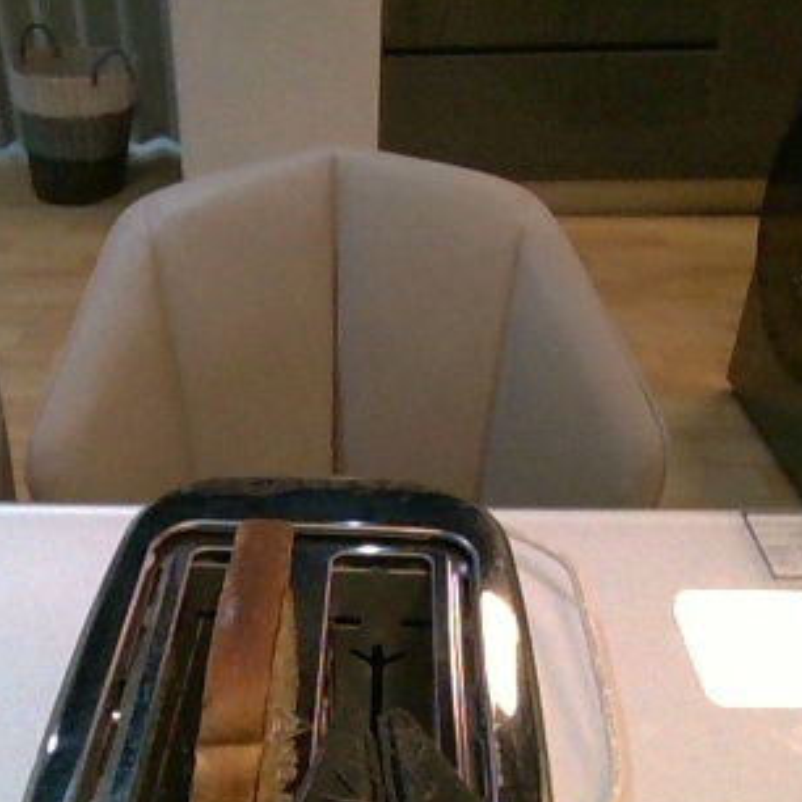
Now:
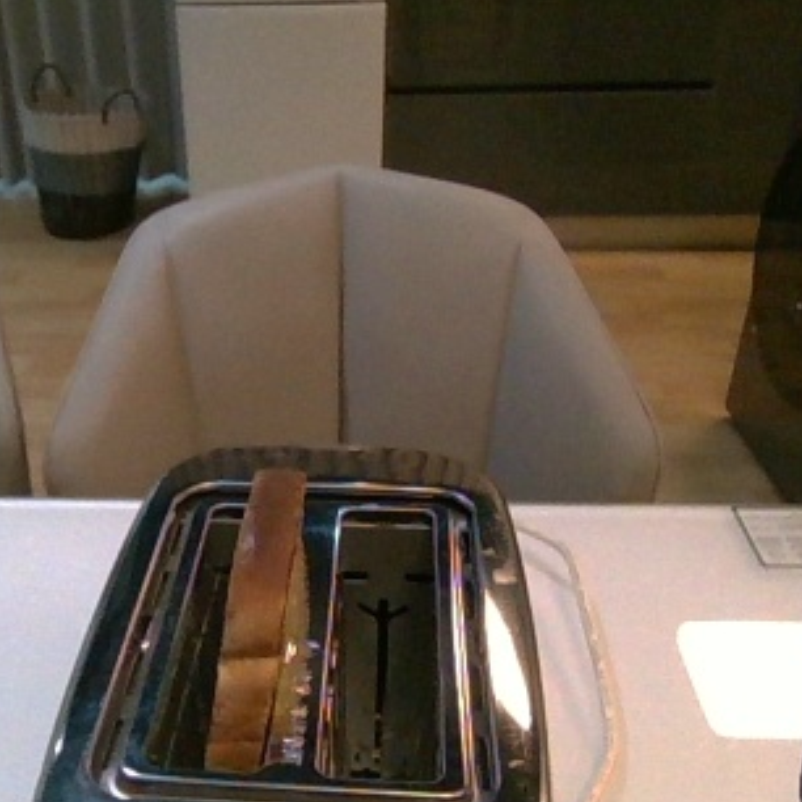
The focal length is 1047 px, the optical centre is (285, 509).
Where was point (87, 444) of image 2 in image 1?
[70, 442]
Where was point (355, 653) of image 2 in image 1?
[347, 698]
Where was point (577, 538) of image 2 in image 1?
[581, 548]
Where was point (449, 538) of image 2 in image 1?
[448, 587]
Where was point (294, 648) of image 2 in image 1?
[280, 724]
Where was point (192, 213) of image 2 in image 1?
[179, 199]
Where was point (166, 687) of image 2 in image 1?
[141, 764]
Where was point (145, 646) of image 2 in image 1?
[118, 717]
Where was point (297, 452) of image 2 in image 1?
[286, 483]
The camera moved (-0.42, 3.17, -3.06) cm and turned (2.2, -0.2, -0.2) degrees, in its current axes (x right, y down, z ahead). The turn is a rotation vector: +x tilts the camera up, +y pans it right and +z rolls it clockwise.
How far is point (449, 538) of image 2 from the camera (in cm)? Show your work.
In image 1: (448, 587)
Lens distortion: small
Without the rotation = (448, 587) rotated by (-2.2, 0.2, 0.2) degrees = (452, 628)
Parallax in y = 628 − 538 = 90 px
Pixels from centre = 628 − 509 = 119 px
Depth = (focal length × move down − pixels from centre × move ahead) ÷ parallax = (1047 × 3.17 − 119 × (-3.06)) ÷ 90 = (3318.99 − (-364.14)) ÷ 90 = 3683.13 ÷ 90 = 40.9 cm
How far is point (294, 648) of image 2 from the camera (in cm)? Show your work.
In image 1: (280, 724)
Lens distortion: small
Without the rotation = (280, 724) rotated by (-2.2, 0.2, 0.2) degrees = (283, 766)
Parallax in y = 766 − 648 = 118 px
Pixels from centre = 766 − 509 = 257 px
Depth = (focal length × move down − pixels from centre × move ahead) ÷ parallax = (1047 × 3.17 − 257 × (-3.06)) ÷ 118 = (3318.99 − (-786.42)) ÷ 118 = 4105.41 ÷ 118 = 34.8 cm
